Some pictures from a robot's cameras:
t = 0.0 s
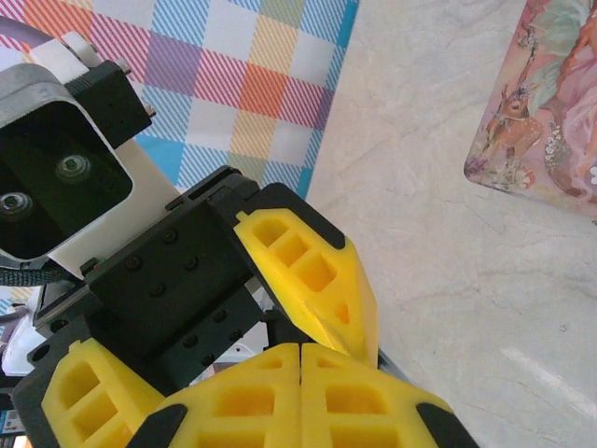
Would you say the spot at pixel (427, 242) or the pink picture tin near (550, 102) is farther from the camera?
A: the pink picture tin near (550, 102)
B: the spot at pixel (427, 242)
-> B
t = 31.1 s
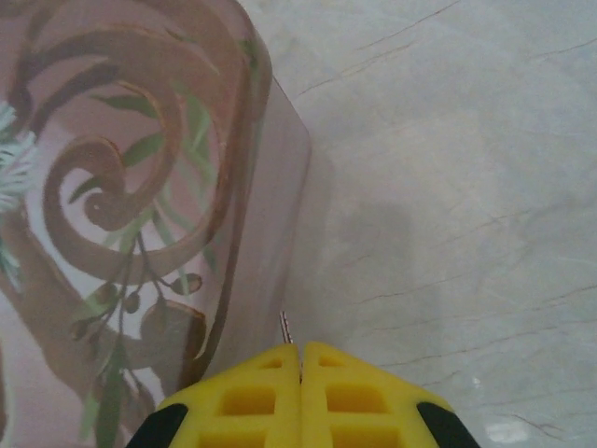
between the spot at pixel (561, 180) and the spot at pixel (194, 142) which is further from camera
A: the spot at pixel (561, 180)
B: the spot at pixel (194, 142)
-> A
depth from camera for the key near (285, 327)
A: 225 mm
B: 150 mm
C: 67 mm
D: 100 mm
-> B
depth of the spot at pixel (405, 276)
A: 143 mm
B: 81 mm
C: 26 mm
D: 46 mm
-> A
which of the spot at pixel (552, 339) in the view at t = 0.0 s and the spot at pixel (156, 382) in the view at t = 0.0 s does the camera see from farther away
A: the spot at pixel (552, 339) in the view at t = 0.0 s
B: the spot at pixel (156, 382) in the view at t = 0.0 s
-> A
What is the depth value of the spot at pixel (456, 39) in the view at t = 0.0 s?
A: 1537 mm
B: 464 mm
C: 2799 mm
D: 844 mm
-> B
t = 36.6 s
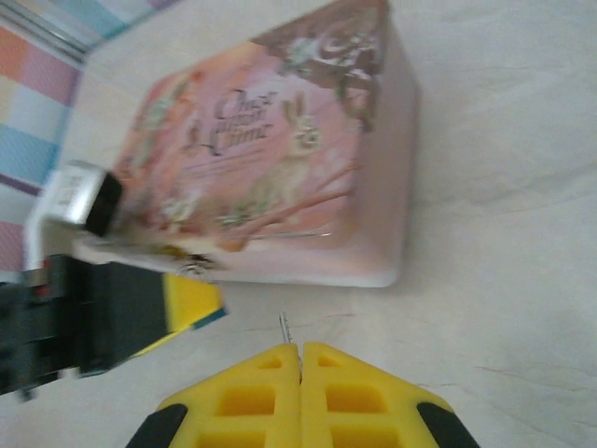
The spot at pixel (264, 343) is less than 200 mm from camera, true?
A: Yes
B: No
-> B
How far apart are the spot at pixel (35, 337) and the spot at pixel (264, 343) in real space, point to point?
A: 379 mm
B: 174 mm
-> B
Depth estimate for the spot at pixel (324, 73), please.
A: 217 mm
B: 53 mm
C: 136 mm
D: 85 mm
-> A
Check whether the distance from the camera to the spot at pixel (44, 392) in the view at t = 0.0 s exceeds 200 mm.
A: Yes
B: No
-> B
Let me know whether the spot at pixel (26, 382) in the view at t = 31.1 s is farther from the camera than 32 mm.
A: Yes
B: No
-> A
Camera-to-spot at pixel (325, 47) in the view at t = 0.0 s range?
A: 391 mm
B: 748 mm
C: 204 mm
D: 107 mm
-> B
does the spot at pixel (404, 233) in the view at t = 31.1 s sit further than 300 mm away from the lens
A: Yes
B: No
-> B
